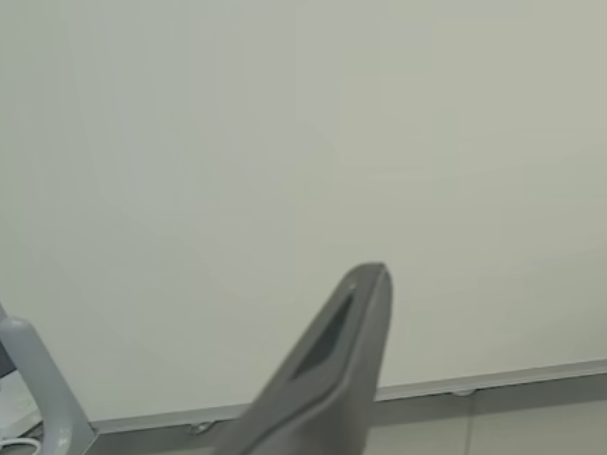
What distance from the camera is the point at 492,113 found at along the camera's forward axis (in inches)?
26.56

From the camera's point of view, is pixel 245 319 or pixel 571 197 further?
pixel 245 319

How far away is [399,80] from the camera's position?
2.248ft

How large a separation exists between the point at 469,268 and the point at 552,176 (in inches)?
5.70

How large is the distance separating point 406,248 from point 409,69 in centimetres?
20.2

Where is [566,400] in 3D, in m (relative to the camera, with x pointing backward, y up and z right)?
(-0.850, -0.230, 0.334)

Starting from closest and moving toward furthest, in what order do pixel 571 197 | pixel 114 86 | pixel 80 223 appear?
pixel 571 197 → pixel 114 86 → pixel 80 223

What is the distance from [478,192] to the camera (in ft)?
2.36

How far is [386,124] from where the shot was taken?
2.329 ft

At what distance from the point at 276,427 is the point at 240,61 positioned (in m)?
0.67

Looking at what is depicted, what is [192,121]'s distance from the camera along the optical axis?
2.501 ft

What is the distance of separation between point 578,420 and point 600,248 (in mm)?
243

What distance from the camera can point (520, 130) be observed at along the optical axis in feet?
2.21

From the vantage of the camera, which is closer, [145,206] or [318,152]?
[318,152]

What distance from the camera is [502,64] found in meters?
0.65

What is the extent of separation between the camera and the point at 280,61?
70.7 centimetres

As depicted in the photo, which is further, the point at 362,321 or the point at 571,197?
the point at 571,197

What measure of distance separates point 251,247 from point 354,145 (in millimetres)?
173

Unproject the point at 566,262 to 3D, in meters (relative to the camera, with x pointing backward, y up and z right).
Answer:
(-0.730, -0.041, 0.287)

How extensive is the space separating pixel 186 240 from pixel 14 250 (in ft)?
0.64

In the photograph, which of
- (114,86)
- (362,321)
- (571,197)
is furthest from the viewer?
(114,86)

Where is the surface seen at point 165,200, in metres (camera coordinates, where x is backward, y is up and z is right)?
(-0.815, 0.029, -0.139)

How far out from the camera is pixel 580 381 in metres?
0.87
